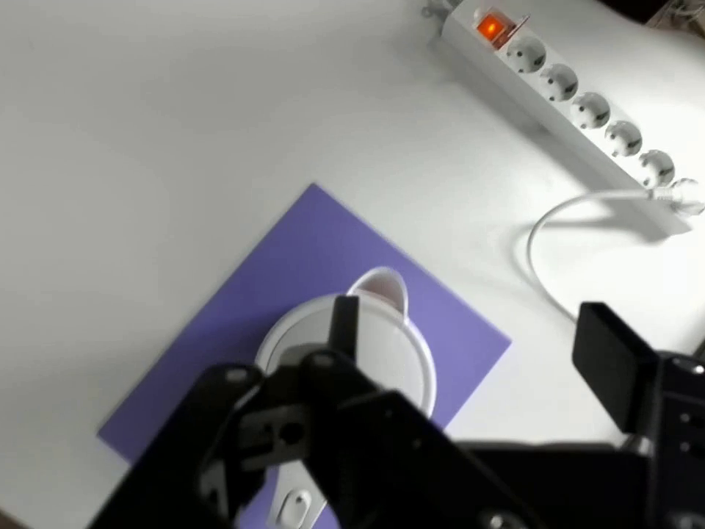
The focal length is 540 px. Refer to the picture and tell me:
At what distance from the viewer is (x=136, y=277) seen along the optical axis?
537mm

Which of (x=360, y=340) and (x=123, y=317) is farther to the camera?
(x=123, y=317)

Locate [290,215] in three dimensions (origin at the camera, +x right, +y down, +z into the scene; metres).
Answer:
(-0.062, -0.049, 0.544)

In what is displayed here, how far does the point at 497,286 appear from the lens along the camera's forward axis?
0.538 m

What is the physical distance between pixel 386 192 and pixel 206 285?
0.202 m

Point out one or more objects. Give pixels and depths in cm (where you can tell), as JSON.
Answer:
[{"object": "plugged-in cord", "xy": [531, 246]}, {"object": "white table", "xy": [120, 146], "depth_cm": 54.9}, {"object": "purple mat", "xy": [318, 228], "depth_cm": 54.2}, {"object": "white power strip", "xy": [560, 99], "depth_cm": 53.7}, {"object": "likely switch", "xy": [295, 507]}]

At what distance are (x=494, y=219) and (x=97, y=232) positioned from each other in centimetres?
39.6

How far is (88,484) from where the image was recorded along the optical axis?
0.520 m

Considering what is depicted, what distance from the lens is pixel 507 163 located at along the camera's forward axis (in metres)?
0.550

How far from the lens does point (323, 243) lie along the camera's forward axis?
0.541 m

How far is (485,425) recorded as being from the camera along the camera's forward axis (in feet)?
1.724

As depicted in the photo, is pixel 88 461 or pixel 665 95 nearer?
pixel 88 461

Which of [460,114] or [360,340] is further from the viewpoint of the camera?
[460,114]

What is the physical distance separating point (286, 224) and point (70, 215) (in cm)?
21.1

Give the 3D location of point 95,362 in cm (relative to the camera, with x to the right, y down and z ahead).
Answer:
(-24.8, 9.5, 53.0)

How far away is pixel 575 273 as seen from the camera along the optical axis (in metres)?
0.540

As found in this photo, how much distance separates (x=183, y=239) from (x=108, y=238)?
0.073 metres

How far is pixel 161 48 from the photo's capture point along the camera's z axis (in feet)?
1.835
